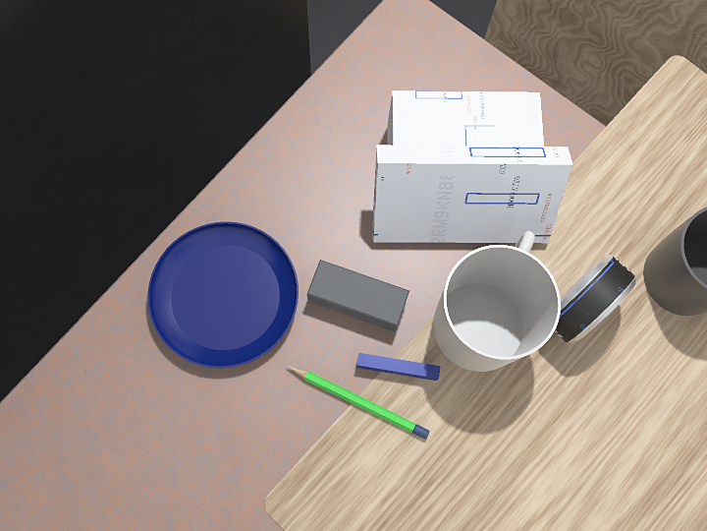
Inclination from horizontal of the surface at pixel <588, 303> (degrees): 26
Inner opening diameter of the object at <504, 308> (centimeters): 9.2
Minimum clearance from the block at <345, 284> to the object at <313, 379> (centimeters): 6.2
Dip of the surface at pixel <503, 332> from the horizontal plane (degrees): 0
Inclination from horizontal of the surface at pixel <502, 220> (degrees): 64
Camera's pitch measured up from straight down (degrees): 16
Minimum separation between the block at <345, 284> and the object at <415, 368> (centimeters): 2.8
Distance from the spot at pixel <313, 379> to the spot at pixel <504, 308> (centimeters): 19.3
